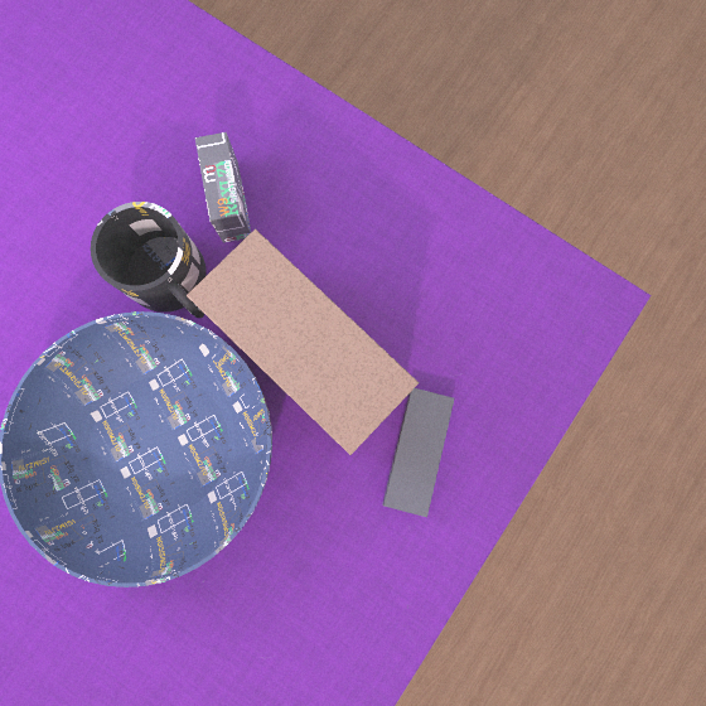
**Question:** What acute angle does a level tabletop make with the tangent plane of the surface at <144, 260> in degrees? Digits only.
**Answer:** 0

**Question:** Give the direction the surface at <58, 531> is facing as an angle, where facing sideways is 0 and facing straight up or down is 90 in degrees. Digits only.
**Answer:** 27

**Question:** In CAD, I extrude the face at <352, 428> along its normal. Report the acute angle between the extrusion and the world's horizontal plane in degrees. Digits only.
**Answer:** 90

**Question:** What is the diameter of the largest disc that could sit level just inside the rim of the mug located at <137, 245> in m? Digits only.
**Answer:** 0.074

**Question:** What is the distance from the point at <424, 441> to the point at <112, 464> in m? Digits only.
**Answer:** 0.306

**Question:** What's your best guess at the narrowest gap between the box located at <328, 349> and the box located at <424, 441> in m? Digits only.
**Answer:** 0.004

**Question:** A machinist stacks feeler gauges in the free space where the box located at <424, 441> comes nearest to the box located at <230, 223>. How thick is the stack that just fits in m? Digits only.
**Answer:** 0.229

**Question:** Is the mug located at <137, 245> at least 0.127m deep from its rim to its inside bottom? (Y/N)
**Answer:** N.

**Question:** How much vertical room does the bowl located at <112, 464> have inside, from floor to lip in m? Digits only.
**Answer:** 0.068

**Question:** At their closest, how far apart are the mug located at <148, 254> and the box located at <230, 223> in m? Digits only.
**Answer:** 0.025

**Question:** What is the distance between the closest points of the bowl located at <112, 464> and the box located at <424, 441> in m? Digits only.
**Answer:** 0.115

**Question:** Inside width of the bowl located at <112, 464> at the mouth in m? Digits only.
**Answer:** 0.232

